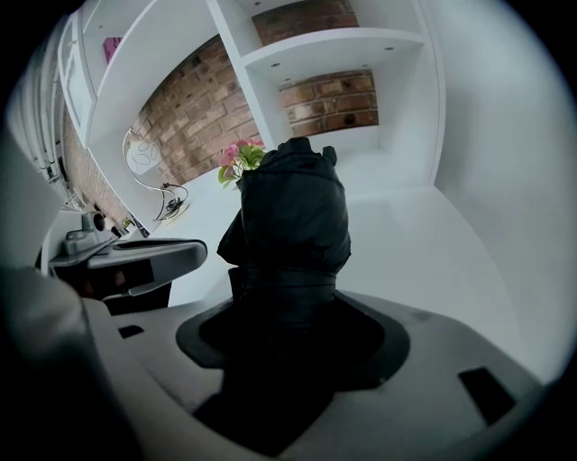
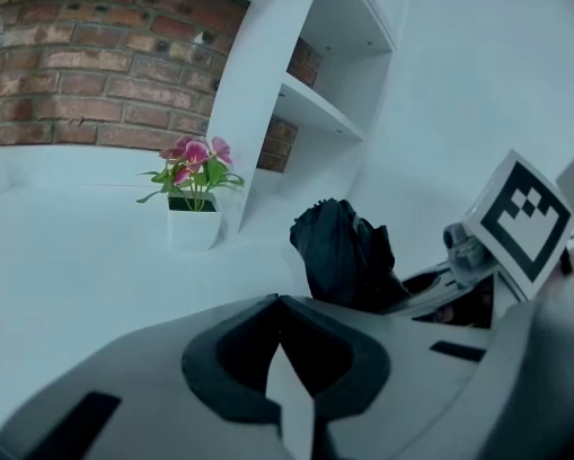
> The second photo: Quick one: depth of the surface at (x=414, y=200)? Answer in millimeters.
417 millimetres
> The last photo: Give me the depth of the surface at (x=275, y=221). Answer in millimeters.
408 millimetres
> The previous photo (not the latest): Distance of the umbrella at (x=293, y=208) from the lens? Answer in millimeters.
85 millimetres
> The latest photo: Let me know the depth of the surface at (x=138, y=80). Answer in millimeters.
225 millimetres
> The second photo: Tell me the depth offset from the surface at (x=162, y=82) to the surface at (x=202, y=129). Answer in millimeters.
135 millimetres
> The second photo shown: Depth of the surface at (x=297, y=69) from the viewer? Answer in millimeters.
399 millimetres
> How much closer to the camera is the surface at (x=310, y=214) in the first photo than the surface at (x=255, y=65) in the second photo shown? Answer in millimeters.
104 millimetres
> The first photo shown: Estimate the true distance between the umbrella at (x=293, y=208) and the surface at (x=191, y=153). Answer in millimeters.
735 millimetres
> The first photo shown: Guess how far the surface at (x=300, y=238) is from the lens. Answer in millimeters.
85 millimetres
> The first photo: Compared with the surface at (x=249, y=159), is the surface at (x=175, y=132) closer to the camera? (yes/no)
no
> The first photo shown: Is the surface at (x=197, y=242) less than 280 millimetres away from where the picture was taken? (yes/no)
yes
